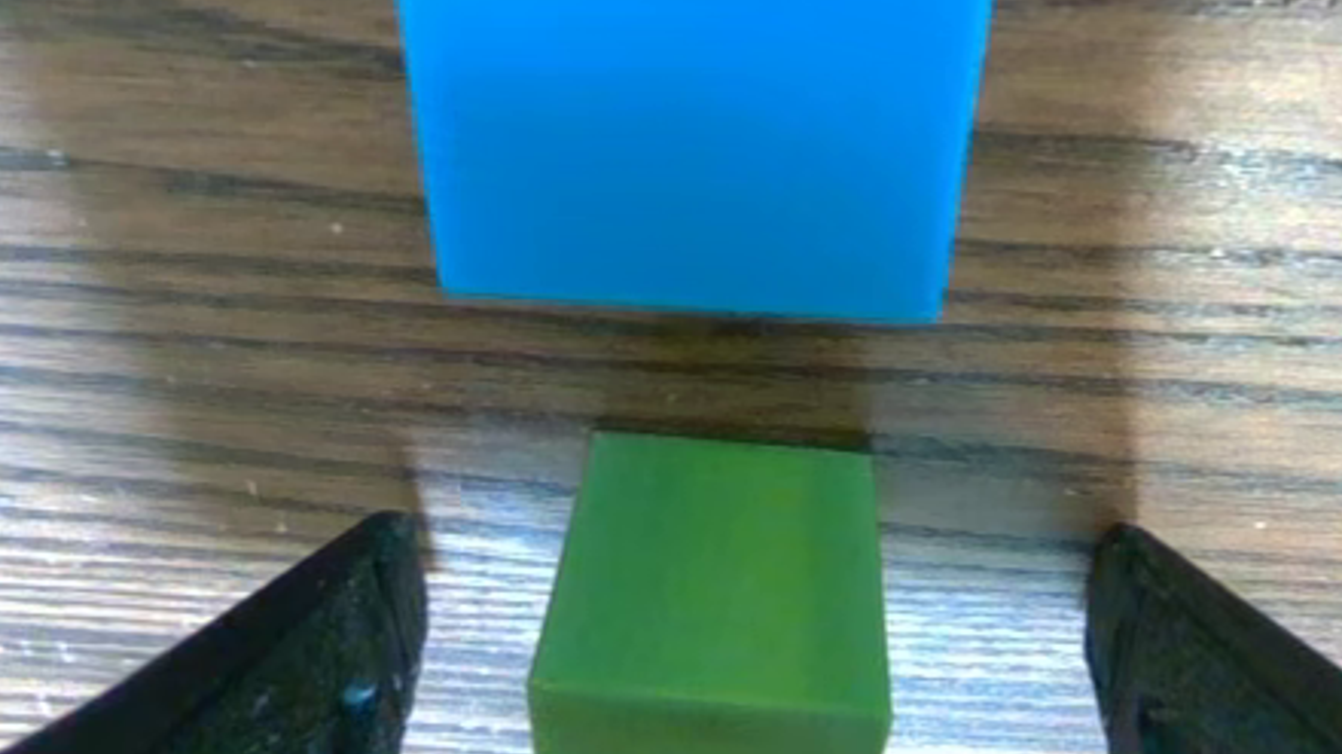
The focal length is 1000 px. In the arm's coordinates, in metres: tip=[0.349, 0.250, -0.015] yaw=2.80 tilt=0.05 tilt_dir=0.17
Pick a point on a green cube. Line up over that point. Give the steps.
Green cube: at (709, 679)
Where the gripper would land: (752, 564)
Offset right in the image ≈ -0.002 m
Offset up in the image ≈ 0.015 m, after correcting for the viewing angle (in raw pixels, the point is below the landing spot)
Image right, in the arm's axes = (cos(yaw), sin(yaw)) = (cos(2.80), sin(2.80)) = (-0.942, 0.335)
Image up, in the arm's axes = (-sin(yaw), cos(yaw)) = (-0.335, -0.942)
Move = offset right × image right + offset up × image up = -0.002 × (-0.942, 0.335) + 0.015 × (-0.335, -0.942) = (-0.003, -0.015) m
New position = tip + move = (0.349, 0.250) + (-0.003, -0.015) = (0.346, 0.235) m
Length of the move = √((-0.003)² + (-0.015)²) = 0.015 m
Lined up to begin with (within 0.02 m)? 0.015 < 0.02, so yes
